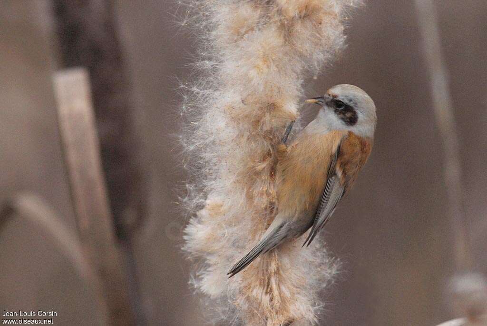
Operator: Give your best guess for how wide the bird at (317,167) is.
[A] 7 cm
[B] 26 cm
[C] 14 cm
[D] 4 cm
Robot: [D] 4 cm
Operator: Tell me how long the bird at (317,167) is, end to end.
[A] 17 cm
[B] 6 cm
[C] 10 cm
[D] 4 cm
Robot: [C] 10 cm
